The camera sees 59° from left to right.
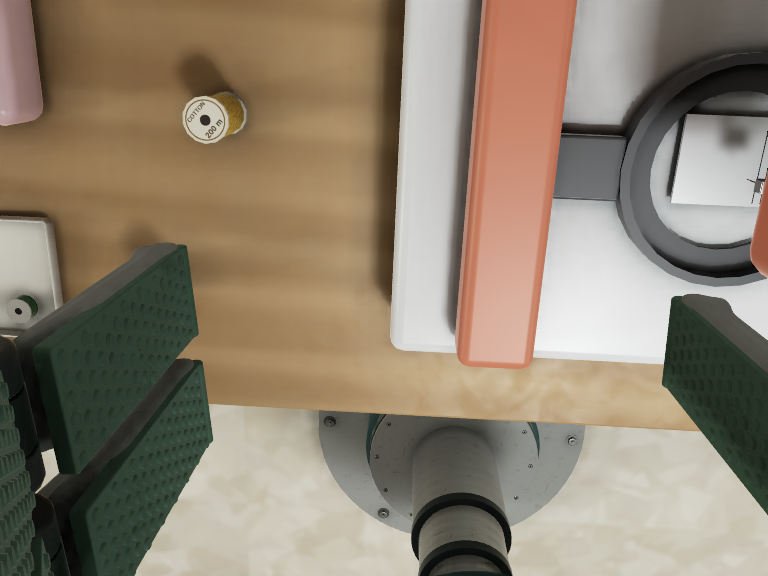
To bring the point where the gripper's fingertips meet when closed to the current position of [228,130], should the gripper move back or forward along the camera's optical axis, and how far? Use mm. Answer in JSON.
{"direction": "forward", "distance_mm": 285}

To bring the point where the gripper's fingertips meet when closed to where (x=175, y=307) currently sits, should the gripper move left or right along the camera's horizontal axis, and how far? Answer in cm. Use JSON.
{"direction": "left", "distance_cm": 6.5}

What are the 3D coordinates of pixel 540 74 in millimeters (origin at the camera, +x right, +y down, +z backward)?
(87, -119, -376)

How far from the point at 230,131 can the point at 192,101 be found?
35 mm

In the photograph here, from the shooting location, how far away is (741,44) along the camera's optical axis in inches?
15.87

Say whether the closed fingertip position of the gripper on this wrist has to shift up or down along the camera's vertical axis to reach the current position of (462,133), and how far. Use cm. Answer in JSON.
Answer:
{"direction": "up", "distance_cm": 11.8}

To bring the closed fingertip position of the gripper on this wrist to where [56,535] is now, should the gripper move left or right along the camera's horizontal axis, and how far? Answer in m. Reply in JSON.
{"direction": "left", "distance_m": 0.074}

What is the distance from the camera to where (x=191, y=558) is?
1.612 metres

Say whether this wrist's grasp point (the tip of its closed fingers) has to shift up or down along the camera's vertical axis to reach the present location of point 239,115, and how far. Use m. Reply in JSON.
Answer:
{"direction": "up", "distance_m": 0.142}

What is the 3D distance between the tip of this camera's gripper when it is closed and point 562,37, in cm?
26.4

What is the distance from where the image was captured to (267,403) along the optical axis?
0.577 m

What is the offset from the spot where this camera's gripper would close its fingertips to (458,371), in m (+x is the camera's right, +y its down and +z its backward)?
(0.050, 0.050, -0.385)

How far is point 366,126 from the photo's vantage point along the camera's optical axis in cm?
49.7

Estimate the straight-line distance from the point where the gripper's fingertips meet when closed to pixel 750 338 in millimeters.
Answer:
74

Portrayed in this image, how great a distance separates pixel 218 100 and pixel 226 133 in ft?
0.073

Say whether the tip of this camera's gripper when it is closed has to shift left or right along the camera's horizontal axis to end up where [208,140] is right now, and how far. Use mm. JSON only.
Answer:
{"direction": "left", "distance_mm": 129}

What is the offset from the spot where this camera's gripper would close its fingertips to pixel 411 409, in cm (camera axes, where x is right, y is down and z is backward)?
(1.2, 8.4, -39.9)

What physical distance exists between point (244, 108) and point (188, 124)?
0.058 m

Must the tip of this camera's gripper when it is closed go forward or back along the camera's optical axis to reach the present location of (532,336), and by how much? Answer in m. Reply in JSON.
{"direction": "forward", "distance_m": 0.255}

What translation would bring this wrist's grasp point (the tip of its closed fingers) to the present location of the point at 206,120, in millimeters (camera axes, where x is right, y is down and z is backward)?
(-129, -131, -271)
